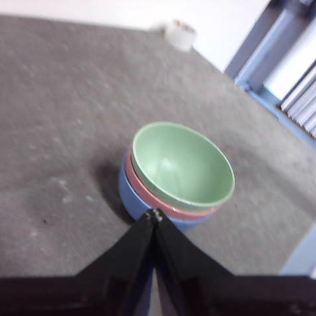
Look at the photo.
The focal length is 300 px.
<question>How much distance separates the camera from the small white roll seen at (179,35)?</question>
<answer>1053 mm.</answer>
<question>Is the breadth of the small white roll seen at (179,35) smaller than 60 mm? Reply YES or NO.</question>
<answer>NO.</answer>
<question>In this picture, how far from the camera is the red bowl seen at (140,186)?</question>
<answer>359 mm.</answer>
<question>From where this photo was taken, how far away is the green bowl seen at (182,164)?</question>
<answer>487 mm.</answer>
